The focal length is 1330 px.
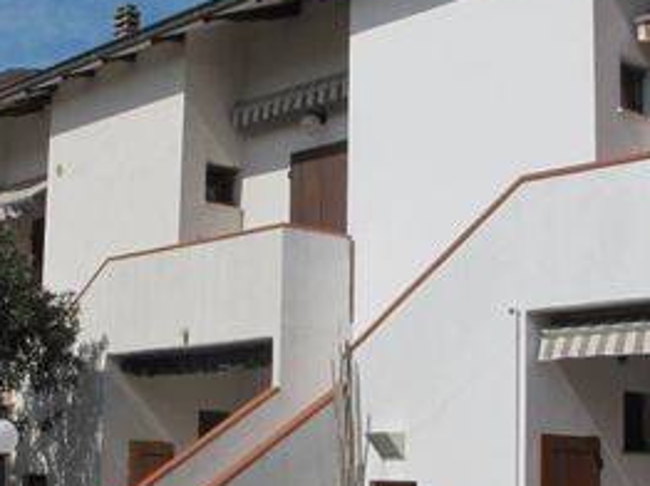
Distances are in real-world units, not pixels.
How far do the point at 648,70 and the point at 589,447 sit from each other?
4.65 meters

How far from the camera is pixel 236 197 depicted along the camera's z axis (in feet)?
69.1

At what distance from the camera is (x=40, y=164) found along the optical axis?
2582cm

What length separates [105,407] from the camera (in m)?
18.7

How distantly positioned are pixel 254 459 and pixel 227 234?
5.12 meters

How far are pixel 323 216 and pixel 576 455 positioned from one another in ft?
22.3

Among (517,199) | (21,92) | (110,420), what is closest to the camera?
(517,199)

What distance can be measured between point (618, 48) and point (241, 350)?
5.97 m

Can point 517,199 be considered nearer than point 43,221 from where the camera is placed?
Yes

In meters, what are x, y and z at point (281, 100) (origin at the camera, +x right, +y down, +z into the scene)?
(-0.66, -2.13, 20.13)

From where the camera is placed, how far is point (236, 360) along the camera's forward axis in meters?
17.2

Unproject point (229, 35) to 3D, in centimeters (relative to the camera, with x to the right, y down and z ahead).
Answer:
(-150, -323, 2110)

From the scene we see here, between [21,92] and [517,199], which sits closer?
[517,199]

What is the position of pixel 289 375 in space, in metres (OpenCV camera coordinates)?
(-0.45, 1.64, 16.38)

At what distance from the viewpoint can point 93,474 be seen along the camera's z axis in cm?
1853

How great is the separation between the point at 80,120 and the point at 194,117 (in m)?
3.11

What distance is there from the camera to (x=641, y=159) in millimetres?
12712

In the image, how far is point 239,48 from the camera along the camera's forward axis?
21248mm

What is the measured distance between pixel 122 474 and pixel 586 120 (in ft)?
27.2

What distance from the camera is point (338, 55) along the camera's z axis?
64.8ft

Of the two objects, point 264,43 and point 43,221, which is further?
point 43,221

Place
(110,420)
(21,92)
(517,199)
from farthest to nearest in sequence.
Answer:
(21,92) → (110,420) → (517,199)

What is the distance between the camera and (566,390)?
13.7 metres
